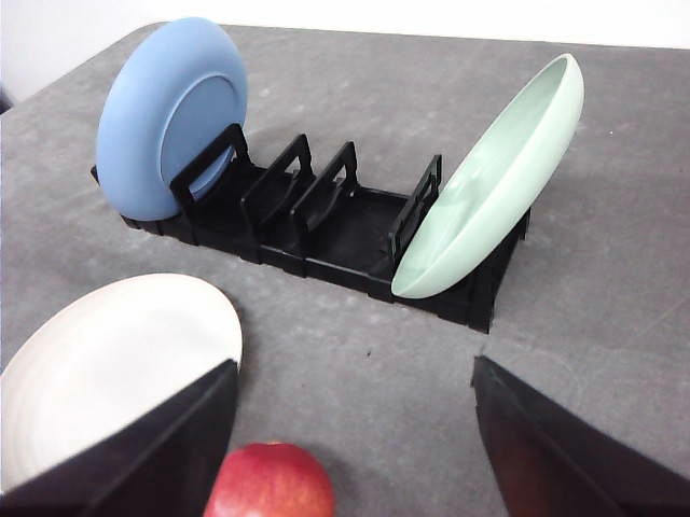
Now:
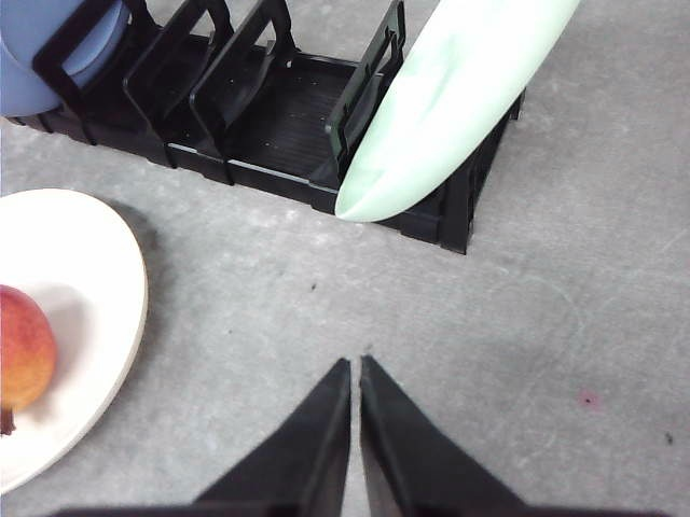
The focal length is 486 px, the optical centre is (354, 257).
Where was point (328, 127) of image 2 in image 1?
[390, 234]
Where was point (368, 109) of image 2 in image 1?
[414, 225]
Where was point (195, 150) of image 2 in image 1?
[281, 250]
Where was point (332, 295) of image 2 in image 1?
[384, 360]
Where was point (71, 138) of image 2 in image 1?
[178, 240]
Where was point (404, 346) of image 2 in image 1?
[442, 400]
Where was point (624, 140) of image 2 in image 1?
[606, 256]
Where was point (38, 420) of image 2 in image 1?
hidden
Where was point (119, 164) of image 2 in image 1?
[216, 260]
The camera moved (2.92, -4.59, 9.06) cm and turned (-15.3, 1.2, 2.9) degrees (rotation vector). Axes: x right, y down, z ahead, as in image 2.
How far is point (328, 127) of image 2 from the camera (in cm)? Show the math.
In image 1: (390, 234)
Lens distortion: small
Without the rotation = (390, 234) rotated by (15.3, -1.2, -2.9) degrees = (377, 98)
Parallax in x = 377 - 328 = 49 px
Pixels from centre = 377 - 354 = 23 px
Depth = (focal length · move right - pixels from centre · move ahead) / parallax = (486 · 2.92 - 23 · 9.06) / 49 = (1419.12 - 208.38) / 49 = 1210.74 / 49 = 24.7 cm
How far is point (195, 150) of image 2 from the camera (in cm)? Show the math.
In image 1: (281, 250)
Lens distortion: small
Without the rotation = (281, 250) rotated by (15.3, -1.2, -2.9) degrees = (264, 121)
Parallax in x = 264 - 195 = 69 px
Pixels from centre = 264 - 354 = -90 px
Depth = (focal length · move right - pixels from centre · move ahead) / parallax = (486 · 2.92 - (-90) · 9.06) / 69 = (1419.12 - (-815.4)) / 69 = 2234.52 / 69 = 32.4 cm
